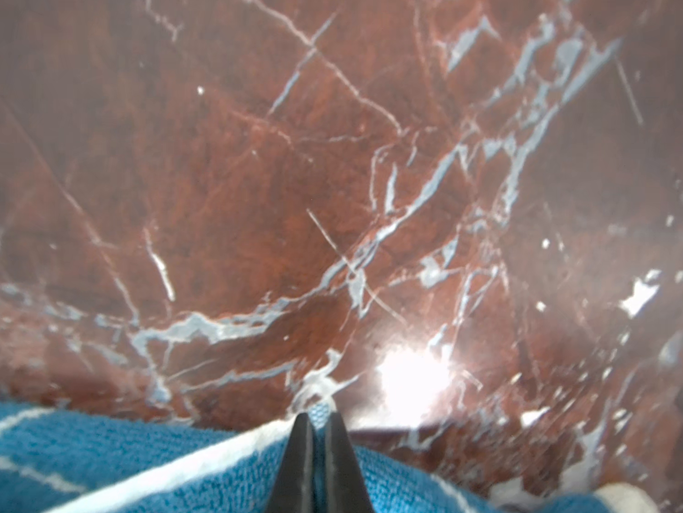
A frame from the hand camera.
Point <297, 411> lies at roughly 9.7 cm from the camera.
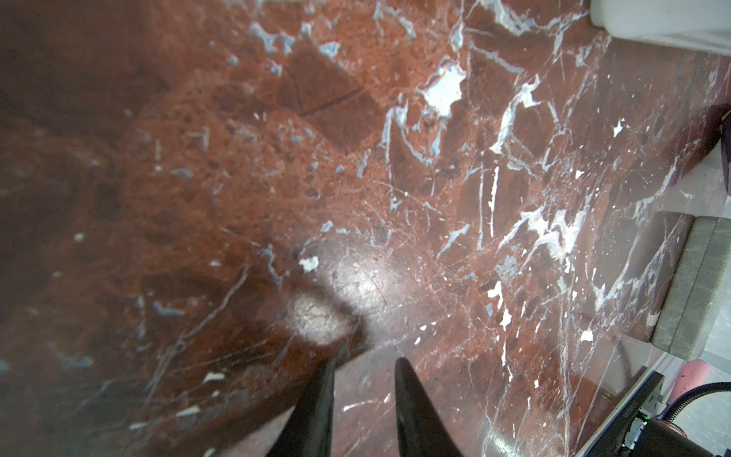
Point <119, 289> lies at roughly 6.3 cm from the camera.
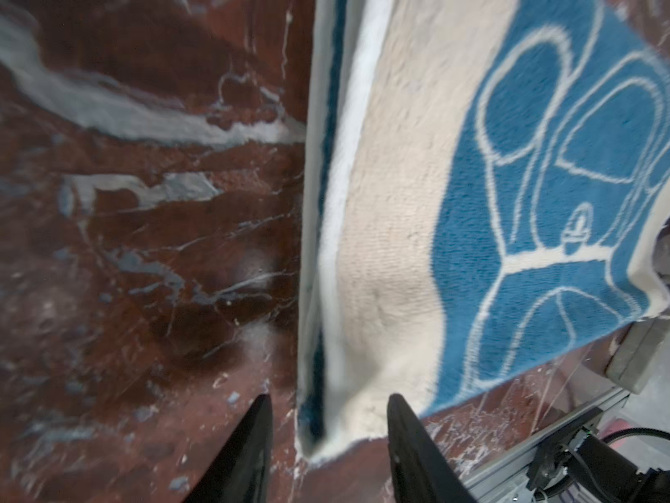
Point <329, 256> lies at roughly 9.9 cm from the camera.
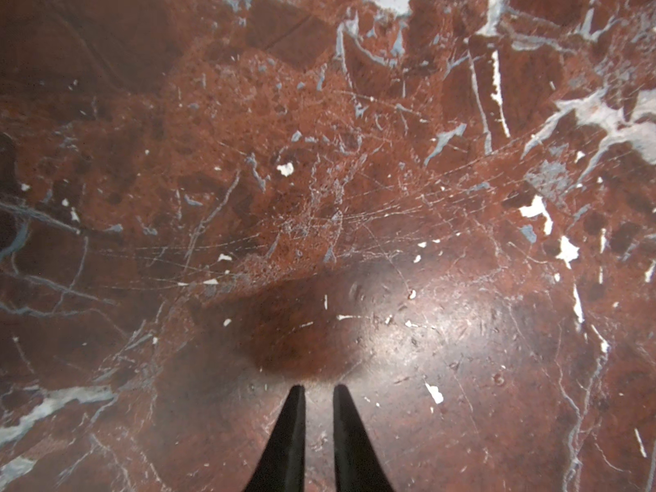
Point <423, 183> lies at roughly 11.7 cm from the camera.
